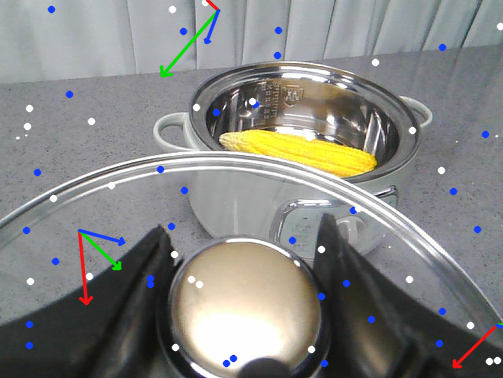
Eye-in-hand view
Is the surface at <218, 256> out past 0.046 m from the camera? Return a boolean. True
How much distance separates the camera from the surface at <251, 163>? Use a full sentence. From where the picture was taken, the surface at <251, 163> is about 0.195 m away.
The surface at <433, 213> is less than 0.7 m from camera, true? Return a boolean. True
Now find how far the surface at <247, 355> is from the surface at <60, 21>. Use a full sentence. The distance separating the surface at <60, 21> and the surface at <247, 355> is roughly 0.701 m.
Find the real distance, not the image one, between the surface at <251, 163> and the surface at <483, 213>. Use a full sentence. The segment joining the surface at <251, 163> and the surface at <483, 213> has a length of 0.418 m.
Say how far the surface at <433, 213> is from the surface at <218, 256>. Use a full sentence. The 3D distance between the surface at <433, 213> and the surface at <218, 256> comes to 0.448 m.
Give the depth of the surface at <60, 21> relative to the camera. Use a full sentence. From the viewpoint of this photo, the surface at <60, 21> is 0.641 m away.
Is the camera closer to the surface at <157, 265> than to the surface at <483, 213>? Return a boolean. True
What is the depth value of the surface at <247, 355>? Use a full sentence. The camera is separated from the surface at <247, 355> by 0.084 m.
